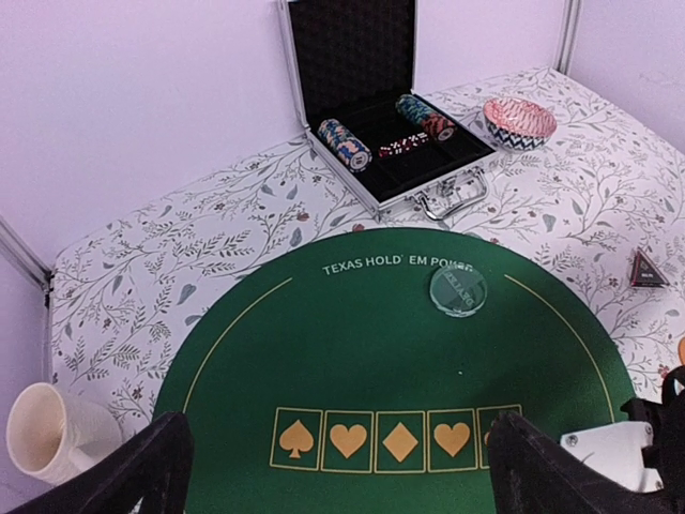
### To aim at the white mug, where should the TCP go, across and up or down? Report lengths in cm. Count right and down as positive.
(-22.7, +16.1)

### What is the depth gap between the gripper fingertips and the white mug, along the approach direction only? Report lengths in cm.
6.8

